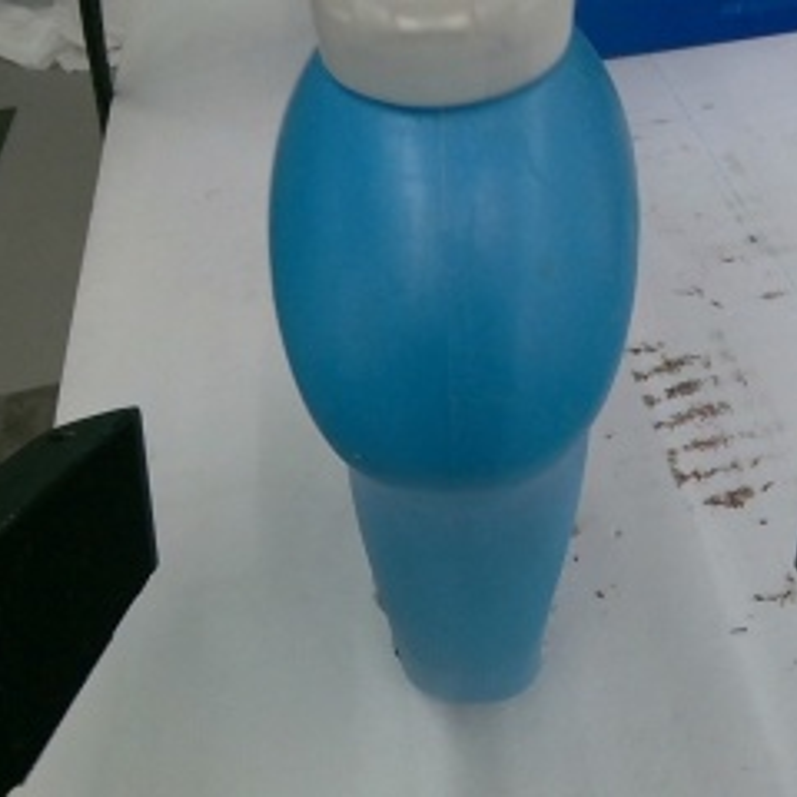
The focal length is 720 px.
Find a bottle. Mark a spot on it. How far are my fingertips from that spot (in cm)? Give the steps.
Where the fingertips would meet: pixel (464, 440), depth ≈ 11.2 cm
Bottle: pixel (453, 333), depth ≈ 8.7 cm
Ahead = object depth - fingertip depth = 8.7 - 11.2 = -2.5 cm
Right of the fingertips ≈ -0.3 cm
Down from the fingertips ≈ -1.4 cm
Distance = √(ahead² + right² + down²) = √((-2.5)² + (-0.3)² + (-1.4)²) = 2.9 cm
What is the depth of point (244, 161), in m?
0.36
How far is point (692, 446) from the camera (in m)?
0.25
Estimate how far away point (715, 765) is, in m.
0.20
